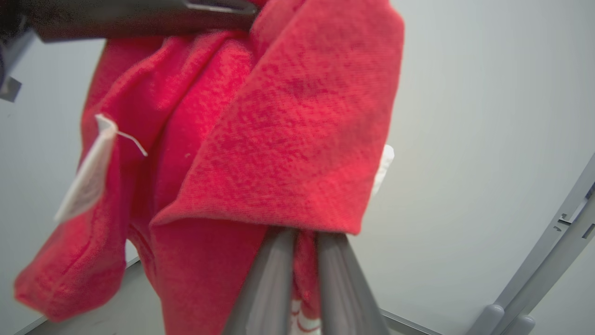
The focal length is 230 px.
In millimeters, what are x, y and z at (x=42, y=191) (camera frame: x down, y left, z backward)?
(48, 490, -412)

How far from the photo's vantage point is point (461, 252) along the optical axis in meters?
0.527

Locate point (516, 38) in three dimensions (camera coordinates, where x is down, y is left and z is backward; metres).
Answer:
(-0.224, -0.384, -0.377)

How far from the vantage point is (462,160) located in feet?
1.568

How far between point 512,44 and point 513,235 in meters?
0.388

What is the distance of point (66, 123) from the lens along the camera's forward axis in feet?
1.376

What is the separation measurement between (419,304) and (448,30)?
65.4 cm

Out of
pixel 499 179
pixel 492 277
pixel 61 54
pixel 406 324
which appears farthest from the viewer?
pixel 406 324

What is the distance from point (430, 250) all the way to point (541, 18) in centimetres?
50.4

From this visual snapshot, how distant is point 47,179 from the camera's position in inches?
16.36

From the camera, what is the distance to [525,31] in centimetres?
36.9

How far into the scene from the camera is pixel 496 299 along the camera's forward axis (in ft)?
1.724

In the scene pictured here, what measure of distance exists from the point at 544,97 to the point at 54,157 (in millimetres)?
929

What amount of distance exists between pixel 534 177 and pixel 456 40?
31.6 centimetres

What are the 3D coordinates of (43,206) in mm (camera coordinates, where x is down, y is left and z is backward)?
(79, 497, -421)

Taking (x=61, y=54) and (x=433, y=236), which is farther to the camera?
(x=433, y=236)

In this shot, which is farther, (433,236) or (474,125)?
(433,236)

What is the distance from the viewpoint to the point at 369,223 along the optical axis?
0.592 metres

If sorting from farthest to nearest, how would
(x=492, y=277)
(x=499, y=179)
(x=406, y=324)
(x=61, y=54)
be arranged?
(x=406, y=324)
(x=492, y=277)
(x=499, y=179)
(x=61, y=54)

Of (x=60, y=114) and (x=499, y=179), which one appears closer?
(x=60, y=114)

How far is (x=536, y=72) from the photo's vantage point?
0.387m

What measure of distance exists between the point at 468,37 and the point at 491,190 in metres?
0.311

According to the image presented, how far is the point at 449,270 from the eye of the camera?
1.801 feet
